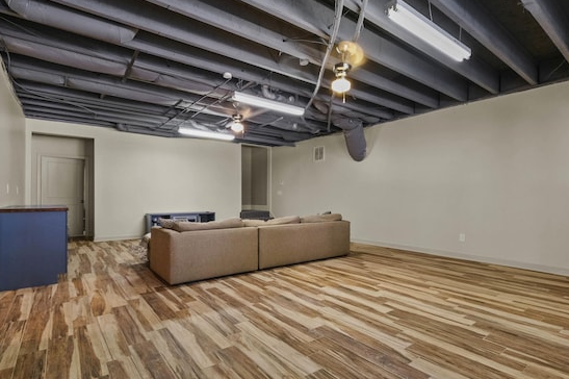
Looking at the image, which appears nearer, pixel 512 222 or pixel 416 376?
pixel 416 376

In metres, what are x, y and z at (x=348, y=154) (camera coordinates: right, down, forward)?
(1.52, -0.82, 6.88)

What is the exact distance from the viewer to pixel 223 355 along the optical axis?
204 cm

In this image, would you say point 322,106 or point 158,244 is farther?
point 322,106

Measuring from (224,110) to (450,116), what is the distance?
160 inches

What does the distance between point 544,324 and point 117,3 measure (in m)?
4.46

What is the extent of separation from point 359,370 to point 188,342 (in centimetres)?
124

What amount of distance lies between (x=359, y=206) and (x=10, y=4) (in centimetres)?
605

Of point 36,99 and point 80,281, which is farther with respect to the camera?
point 36,99

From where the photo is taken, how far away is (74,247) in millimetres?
6073

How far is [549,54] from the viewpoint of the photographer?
378 centimetres

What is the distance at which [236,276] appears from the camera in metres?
3.99

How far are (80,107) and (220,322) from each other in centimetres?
506

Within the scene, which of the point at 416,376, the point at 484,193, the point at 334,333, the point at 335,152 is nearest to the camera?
the point at 416,376

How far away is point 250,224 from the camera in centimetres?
428

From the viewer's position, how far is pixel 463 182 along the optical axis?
4948mm

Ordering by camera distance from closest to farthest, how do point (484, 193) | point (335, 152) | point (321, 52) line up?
point (321, 52), point (484, 193), point (335, 152)

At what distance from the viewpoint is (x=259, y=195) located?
33.7 feet

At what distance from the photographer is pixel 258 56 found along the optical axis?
10.9ft

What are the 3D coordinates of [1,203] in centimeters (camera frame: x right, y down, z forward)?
(-347, 17, 371)

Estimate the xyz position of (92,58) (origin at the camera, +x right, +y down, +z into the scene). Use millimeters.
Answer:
(-2128, -1448, 3298)

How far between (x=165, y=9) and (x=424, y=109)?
4578mm

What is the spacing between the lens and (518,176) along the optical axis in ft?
14.2
